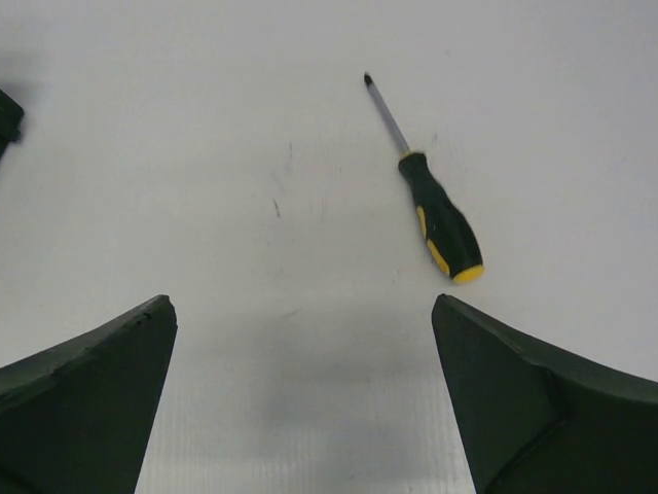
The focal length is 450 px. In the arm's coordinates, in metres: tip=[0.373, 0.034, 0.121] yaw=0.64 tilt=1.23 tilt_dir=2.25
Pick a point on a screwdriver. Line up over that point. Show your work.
Screwdriver: at (448, 236)
Spot straight below the gripper: (330, 347)
Offset right in the image ~ 0.067 m
Offset up in the image ~ 0.055 m
Image right, in the arm's axes = (cos(yaw), sin(yaw)) = (cos(0.64), sin(0.64)) = (0.802, 0.597)
Image up, in the arm's axes = (-sin(yaw), cos(yaw)) = (-0.597, 0.802)
Move = offset right * image right + offset up * image up = 0.067 * (0.802, 0.597) + 0.055 * (-0.597, 0.802) = (0.021, 0.084) m
Target = tip + move = (0.373, 0.034) + (0.021, 0.084) = (0.394, 0.118) m
Length of the move = sqrt(0.021**2 + 0.084**2) = 0.087 m
Lined up already (within 0.02 m)? 0.087 >= 0.02, so no
